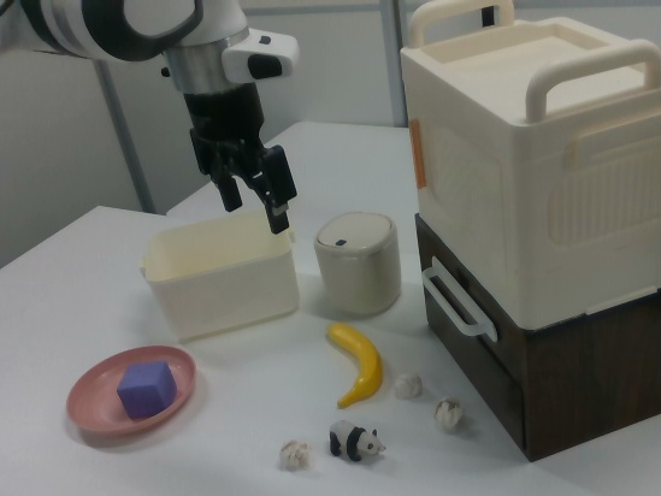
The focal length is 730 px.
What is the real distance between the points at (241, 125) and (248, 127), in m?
0.008
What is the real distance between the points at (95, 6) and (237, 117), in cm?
18.3
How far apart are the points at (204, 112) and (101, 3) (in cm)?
16.4
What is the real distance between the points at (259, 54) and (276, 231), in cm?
19.6
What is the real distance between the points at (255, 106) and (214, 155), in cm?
8.1
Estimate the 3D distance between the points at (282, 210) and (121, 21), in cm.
26.4
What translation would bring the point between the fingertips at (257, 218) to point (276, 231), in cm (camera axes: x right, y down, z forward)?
2.8, 1.8, -3.8
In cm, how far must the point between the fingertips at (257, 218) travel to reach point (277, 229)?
5.1
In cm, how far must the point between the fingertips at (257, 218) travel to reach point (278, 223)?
5.8
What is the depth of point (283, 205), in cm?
80.3
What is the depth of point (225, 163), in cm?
81.4
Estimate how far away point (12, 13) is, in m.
0.65
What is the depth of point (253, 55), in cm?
71.0
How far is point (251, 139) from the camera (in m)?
0.77
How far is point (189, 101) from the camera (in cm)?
74.4
